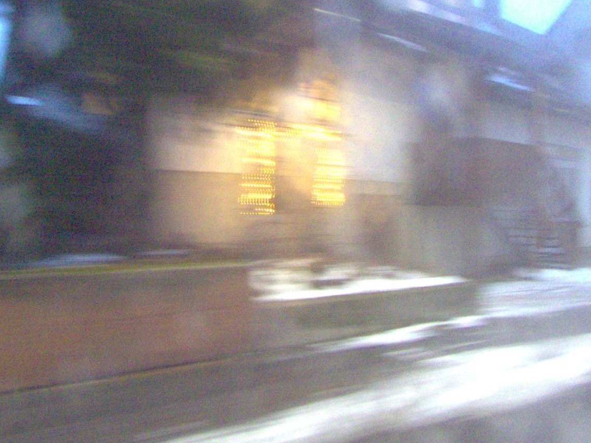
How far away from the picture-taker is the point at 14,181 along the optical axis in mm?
4556

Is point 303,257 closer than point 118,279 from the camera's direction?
No

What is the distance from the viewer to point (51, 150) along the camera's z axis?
16.6 ft

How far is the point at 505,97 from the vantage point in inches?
501

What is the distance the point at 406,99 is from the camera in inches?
405

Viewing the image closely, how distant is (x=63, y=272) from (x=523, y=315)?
5835 millimetres

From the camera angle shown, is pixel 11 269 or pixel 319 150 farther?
pixel 319 150

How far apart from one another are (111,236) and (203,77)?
1778 mm

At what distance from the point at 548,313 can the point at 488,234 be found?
18.0 feet

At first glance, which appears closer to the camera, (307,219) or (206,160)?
(206,160)

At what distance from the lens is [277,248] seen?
7.37 m

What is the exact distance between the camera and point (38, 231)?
5201 millimetres

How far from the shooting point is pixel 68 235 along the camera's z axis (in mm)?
5975

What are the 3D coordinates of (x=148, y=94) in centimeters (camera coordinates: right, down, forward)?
(-129, -107, 440)

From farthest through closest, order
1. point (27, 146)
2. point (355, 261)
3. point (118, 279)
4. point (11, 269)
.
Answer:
1. point (355, 261)
2. point (27, 146)
3. point (118, 279)
4. point (11, 269)

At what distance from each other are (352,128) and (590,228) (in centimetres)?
1113

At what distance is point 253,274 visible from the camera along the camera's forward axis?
4985 millimetres

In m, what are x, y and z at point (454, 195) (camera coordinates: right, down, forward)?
(2.81, -0.44, 9.44)

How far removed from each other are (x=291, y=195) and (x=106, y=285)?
445cm

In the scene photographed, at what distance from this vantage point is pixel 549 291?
353 inches

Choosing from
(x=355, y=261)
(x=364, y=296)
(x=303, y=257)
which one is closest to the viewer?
(x=364, y=296)

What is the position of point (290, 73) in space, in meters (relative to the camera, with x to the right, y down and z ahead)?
(-0.05, -1.35, 4.92)

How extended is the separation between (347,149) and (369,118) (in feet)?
2.69
